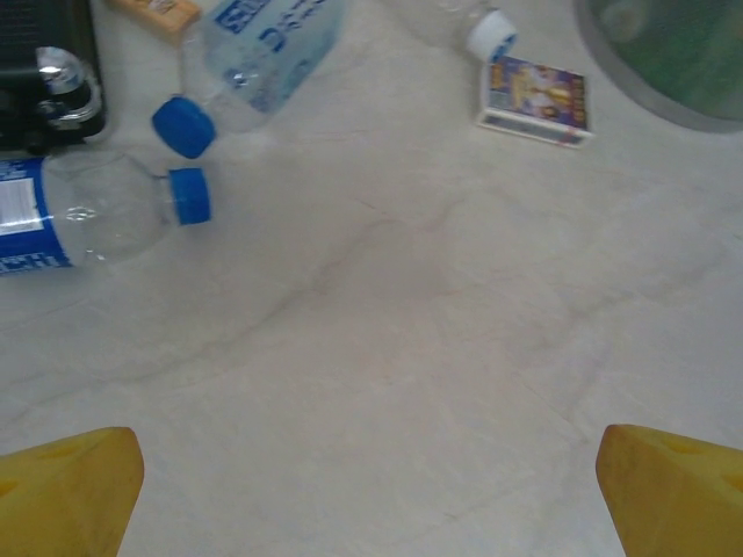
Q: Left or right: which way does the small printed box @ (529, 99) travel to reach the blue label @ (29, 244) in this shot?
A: Left.
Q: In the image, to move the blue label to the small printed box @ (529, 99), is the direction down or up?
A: Up.
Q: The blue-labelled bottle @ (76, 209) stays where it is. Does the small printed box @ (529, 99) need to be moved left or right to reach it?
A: Left.
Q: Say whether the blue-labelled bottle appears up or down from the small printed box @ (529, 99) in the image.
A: Down.
